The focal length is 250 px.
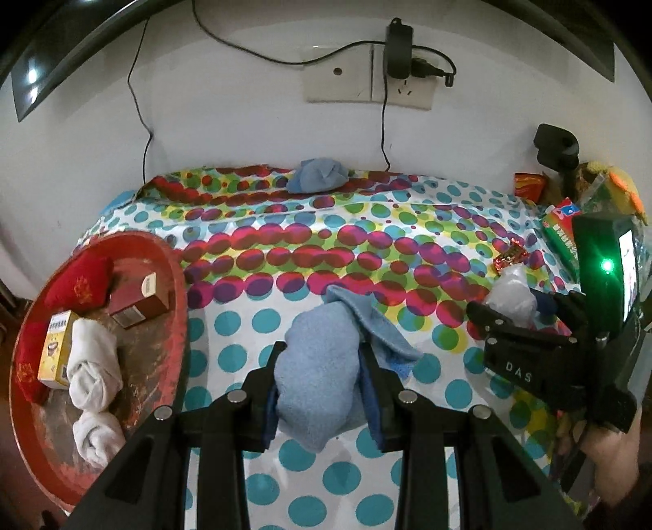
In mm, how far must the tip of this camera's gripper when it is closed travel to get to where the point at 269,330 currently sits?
78

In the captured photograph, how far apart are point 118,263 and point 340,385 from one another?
33.1cm

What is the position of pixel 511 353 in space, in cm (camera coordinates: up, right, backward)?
(-4.0, 10.5, -10.6)

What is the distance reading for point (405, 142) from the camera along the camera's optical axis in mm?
304

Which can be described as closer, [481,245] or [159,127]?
[481,245]

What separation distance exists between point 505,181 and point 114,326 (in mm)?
597

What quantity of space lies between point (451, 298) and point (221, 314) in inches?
8.18

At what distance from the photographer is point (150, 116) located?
0.26m

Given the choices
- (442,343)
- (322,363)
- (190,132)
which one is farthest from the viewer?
(190,132)

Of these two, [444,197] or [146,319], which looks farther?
[444,197]

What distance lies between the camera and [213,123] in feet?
0.93

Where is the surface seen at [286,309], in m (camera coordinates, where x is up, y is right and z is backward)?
(-0.024, -0.030, -0.209)

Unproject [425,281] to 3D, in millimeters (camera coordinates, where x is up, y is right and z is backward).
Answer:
(0, 98, -222)

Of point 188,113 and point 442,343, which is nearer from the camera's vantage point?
point 442,343

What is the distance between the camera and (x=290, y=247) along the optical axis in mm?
256

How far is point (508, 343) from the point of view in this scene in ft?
0.37

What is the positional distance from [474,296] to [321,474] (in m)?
0.20

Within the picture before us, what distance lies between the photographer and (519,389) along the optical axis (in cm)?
14.6

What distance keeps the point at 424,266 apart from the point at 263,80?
0.30m

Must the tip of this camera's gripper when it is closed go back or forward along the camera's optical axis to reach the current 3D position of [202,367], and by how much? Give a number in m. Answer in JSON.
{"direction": "forward", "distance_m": 0.045}

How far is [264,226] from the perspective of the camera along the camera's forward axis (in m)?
0.27

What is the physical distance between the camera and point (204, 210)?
312 millimetres

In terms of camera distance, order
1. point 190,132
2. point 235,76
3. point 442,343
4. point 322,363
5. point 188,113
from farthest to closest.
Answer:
point 190,132
point 188,113
point 235,76
point 442,343
point 322,363

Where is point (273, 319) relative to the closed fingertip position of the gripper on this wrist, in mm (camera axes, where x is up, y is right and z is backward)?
(3, -40, -73)

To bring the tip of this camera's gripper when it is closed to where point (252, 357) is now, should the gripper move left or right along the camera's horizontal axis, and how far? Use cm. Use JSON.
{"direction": "left", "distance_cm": 5.3}

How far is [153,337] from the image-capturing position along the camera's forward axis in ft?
0.62

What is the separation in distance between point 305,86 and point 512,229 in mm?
340
